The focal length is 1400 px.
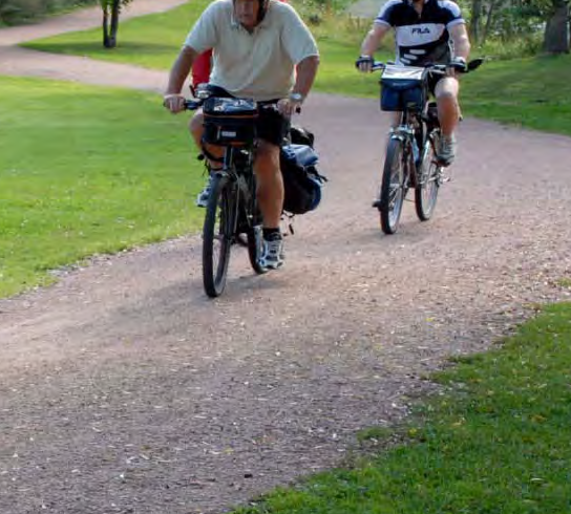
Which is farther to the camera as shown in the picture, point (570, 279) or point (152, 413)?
point (570, 279)

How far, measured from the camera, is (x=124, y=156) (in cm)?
1942

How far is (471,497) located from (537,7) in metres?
29.4

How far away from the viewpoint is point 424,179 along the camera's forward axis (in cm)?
1242

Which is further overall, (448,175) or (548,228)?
(448,175)

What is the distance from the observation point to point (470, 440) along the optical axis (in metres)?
5.89

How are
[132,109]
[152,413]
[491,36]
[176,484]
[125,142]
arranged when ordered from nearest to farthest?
[176,484] → [152,413] → [125,142] → [132,109] → [491,36]

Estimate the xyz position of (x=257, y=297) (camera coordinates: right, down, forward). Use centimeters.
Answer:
(-18, 26, 909)

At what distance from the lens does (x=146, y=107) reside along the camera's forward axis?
2850 centimetres

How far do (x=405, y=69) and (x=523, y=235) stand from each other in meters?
1.74

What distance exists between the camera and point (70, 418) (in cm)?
624

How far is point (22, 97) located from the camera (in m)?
30.1

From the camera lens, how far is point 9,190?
15554 mm

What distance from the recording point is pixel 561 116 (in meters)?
27.5

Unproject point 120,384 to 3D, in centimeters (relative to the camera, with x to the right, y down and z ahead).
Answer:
(-80, 62, 684)

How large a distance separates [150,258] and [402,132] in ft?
7.71

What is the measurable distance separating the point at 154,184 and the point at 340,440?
1083cm

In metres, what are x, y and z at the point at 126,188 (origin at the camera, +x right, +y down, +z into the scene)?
(-1.81, -0.78, 16.00)

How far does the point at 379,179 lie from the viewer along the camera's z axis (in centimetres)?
1670

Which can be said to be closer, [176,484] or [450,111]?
[176,484]

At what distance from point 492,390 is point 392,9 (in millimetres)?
5985

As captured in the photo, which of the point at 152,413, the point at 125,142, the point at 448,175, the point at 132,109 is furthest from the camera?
the point at 132,109

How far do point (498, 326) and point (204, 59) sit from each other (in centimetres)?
287
